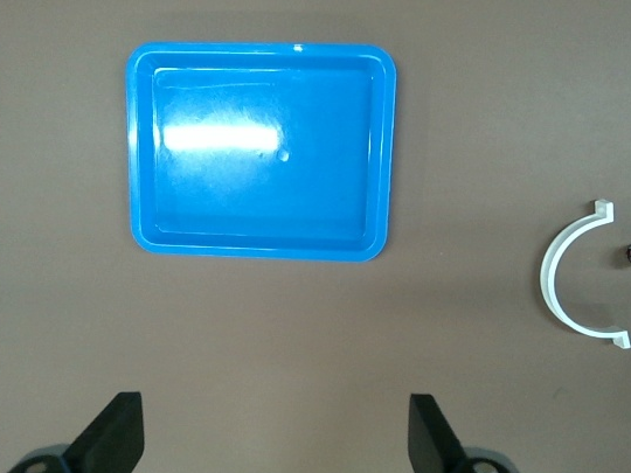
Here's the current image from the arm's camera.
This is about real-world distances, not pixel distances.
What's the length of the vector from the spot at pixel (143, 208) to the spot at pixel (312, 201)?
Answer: approx 222 mm
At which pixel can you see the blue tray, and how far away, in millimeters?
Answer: (145, 151), 584 mm
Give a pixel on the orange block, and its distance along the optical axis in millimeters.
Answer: I can't see the orange block here.
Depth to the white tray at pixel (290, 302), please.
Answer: I don't see a white tray.
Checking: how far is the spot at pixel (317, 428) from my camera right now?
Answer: About 647 mm.
